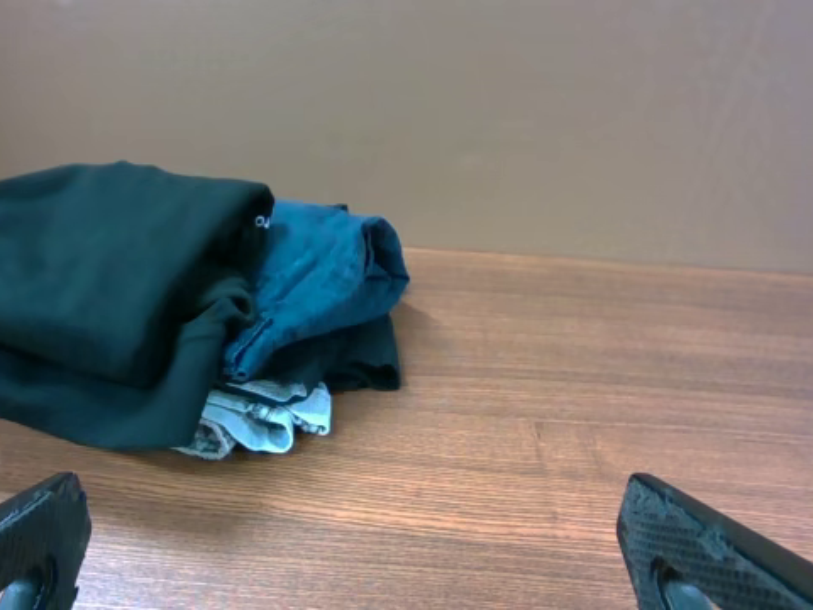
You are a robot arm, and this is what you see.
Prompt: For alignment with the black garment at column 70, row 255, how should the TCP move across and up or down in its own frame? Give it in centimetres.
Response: Shift 16.7 centimetres to the left and 4.1 centimetres down.

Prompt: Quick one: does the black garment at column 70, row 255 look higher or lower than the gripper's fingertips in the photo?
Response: In the photo, the black garment at column 70, row 255 appears higher than the gripper's fingertips.

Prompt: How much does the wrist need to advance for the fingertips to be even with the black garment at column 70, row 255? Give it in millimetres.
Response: About 228 millimetres along the axis.

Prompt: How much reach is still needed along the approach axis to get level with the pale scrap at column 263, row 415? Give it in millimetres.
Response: 195 millimetres along the approach axis.

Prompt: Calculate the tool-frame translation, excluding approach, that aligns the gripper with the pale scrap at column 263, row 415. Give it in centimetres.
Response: Aligning the claw with the pale scrap at column 263, row 415 in gripper coordinates takes 5.6 centimetres to the left and 13.1 centimetres down.

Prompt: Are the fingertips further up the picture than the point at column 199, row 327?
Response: No.

